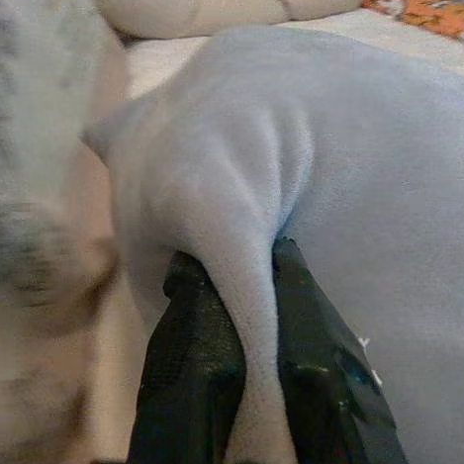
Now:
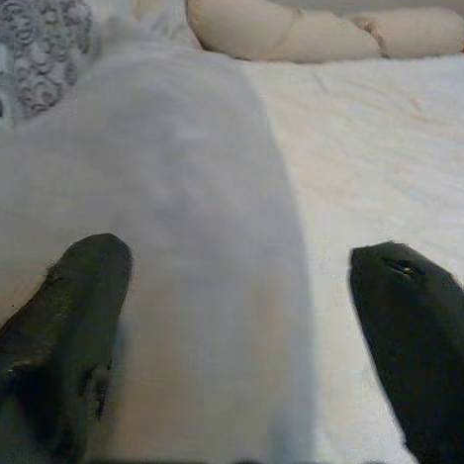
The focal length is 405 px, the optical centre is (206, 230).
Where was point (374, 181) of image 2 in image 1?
hidden
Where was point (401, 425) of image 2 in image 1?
on the gripper
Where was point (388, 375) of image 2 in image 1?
on the gripper
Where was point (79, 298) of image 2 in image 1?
on the gripper
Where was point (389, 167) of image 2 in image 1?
hidden
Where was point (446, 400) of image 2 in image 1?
on the gripper
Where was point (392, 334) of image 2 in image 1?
on the gripper
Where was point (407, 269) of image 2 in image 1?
on the gripper
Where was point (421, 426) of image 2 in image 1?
on the gripper
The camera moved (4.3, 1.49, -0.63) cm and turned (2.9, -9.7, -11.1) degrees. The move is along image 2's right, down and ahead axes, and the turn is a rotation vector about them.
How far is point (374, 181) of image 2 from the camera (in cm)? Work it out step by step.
Same point in image 1: hidden, so can't triangulate
Depth ≈ 52.4 cm
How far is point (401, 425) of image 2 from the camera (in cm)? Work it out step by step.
Same point in image 1: it moves with the camera, so can't triangulate
Depth ≈ 7.8 cm
